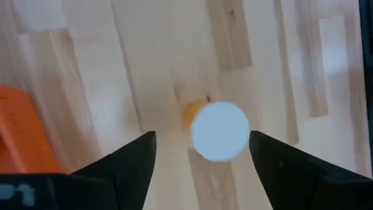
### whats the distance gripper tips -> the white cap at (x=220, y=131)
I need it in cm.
3.4 cm

